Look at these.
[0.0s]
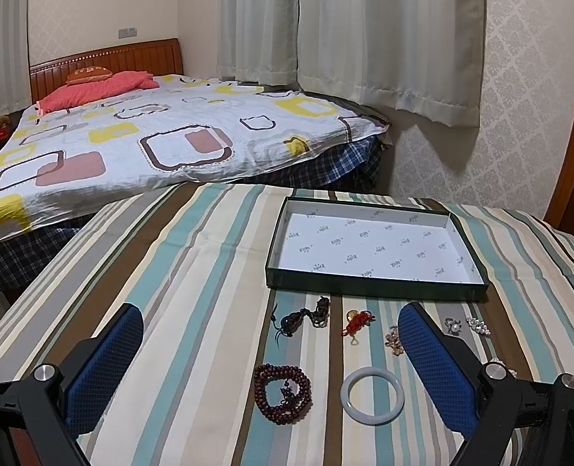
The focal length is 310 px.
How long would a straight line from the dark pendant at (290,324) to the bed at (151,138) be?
0.742 m
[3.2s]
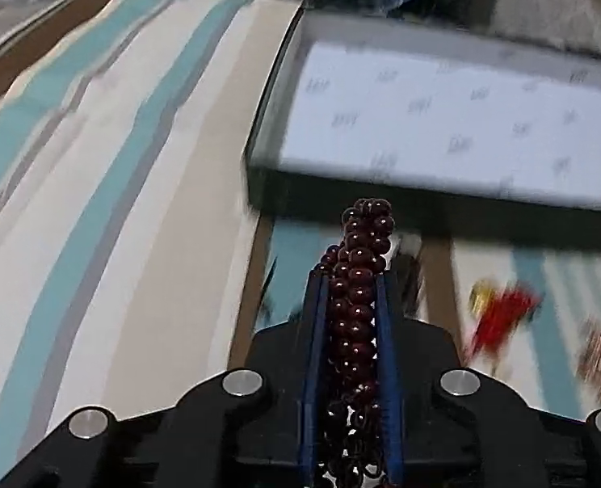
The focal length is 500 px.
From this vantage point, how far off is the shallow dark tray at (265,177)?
0.232 m
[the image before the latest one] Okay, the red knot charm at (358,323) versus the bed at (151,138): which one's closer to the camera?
the red knot charm
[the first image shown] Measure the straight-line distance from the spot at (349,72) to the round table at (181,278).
1.047 m
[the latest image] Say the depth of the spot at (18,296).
0.206 m
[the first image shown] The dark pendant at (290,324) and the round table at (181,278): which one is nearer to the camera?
the dark pendant
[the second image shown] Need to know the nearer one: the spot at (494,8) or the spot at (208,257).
the spot at (208,257)
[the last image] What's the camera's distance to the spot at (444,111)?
0.333 m
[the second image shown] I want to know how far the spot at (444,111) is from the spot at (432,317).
0.177 m
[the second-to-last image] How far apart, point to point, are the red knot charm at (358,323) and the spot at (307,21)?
1.301 m
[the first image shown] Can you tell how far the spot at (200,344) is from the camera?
0.336 m
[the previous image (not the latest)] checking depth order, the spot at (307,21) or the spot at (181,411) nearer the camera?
the spot at (181,411)
